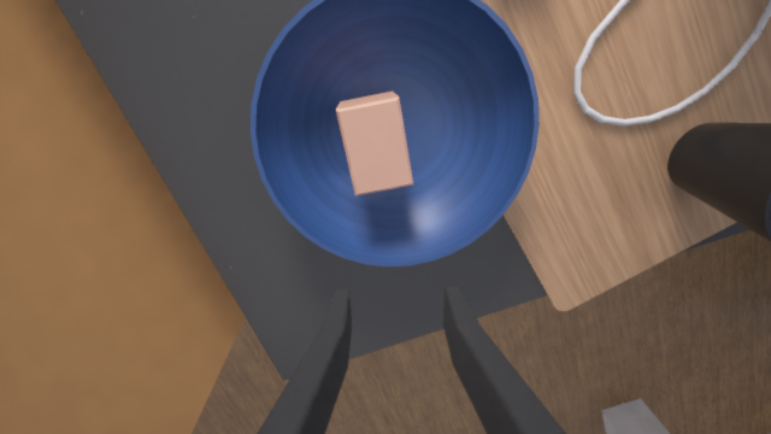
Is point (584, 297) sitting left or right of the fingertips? right
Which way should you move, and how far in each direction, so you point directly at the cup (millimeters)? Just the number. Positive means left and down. (-205, -11)
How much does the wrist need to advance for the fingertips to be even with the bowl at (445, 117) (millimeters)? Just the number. 164
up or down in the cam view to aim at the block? up
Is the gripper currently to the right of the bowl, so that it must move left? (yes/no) No
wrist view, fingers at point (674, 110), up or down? up
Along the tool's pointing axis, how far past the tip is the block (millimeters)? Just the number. 111
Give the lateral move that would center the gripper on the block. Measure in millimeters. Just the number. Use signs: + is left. 8
